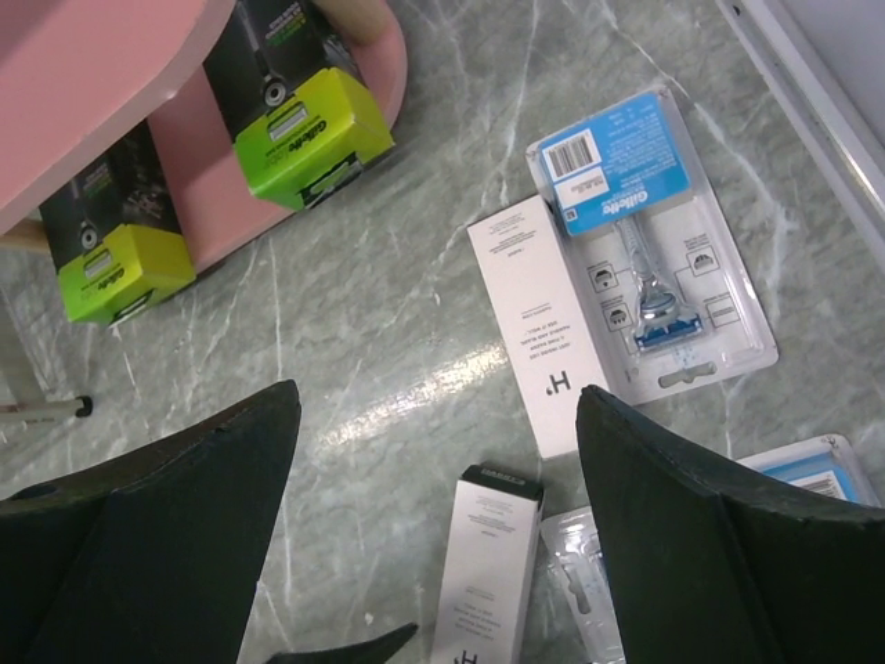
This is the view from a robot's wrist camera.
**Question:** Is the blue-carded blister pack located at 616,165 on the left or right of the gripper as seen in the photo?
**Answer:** Right

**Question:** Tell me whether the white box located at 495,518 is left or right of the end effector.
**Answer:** Right

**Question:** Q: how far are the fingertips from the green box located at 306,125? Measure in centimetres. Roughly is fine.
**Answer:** 29 cm

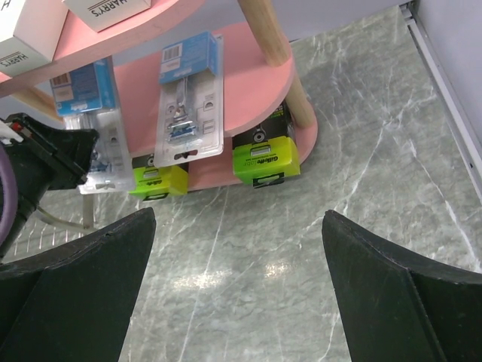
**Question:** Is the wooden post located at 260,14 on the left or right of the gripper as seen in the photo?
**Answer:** Right

